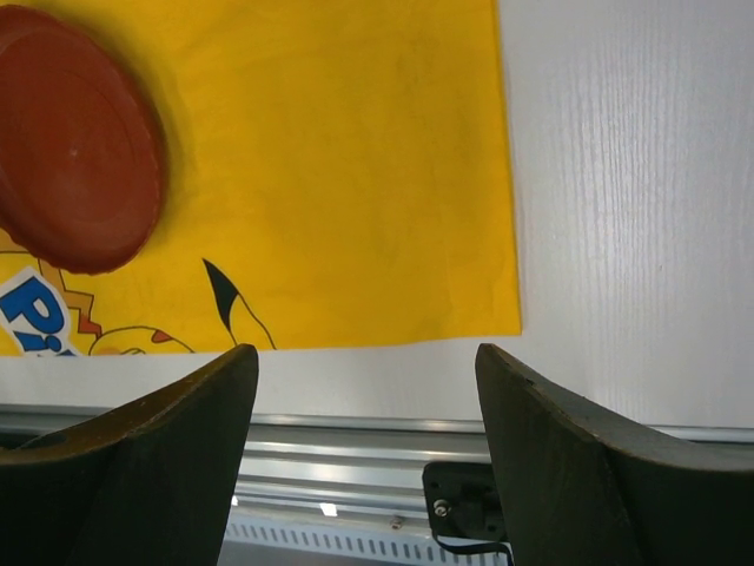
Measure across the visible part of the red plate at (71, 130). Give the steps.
Actual span ≈ 16.5 cm
Opposite edges: (84, 31), (84, 272)
Apparent span = 272 − 31 = 241 px
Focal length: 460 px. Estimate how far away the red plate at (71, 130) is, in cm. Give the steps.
Distance = focal length × actual span / apparent span = 460 × 16.5 / 241 = 31.5 cm
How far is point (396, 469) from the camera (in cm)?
37.0
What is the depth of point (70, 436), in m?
0.075
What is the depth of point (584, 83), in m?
0.234
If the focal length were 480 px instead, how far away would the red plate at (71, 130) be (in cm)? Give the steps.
Distance = focal length × actual span / apparent span = 480 × 16.5 / 241 = 32.9 cm
